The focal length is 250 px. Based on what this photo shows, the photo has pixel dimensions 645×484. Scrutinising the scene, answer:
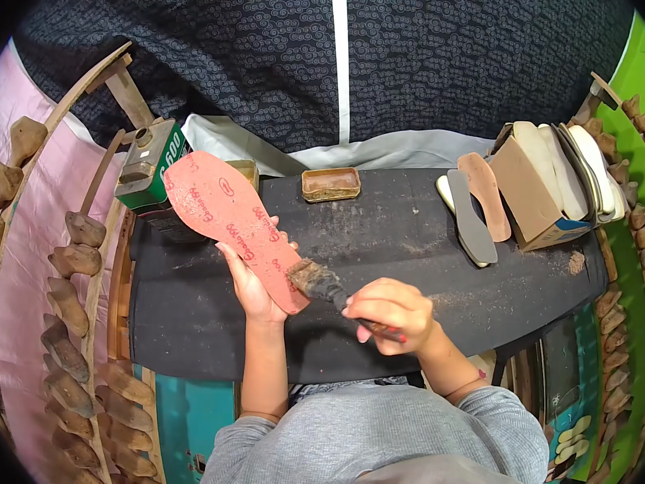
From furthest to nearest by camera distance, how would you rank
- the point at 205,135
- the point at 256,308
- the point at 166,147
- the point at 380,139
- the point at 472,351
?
the point at 380,139 → the point at 205,135 → the point at 472,351 → the point at 166,147 → the point at 256,308

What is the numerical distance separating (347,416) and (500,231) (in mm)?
551

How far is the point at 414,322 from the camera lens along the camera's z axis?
0.204 m

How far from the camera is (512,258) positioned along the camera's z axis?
477mm

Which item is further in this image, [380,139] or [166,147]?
[380,139]

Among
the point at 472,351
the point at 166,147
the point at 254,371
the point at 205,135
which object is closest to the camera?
the point at 254,371

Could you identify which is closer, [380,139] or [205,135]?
[205,135]

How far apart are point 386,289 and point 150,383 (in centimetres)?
60.8

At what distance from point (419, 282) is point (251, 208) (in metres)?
0.363

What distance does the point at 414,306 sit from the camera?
0.685 feet

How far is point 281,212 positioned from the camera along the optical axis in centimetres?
55.8

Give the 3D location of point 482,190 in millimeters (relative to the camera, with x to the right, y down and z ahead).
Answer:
(405, -132, 527)

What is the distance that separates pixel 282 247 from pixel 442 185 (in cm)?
44.4

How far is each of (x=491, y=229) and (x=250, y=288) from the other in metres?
0.572

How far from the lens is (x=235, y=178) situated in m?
0.281

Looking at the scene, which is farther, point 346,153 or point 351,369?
point 346,153

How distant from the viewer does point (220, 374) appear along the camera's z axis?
425 millimetres

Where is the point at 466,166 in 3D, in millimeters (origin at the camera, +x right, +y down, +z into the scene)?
(381, -202, 561)

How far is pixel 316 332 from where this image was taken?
452 millimetres

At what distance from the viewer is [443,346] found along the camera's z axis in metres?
0.264

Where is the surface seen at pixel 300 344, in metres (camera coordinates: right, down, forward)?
(-0.042, 0.194, 0.444)

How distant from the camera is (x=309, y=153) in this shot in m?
0.701

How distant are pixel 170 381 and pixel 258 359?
2.033 feet
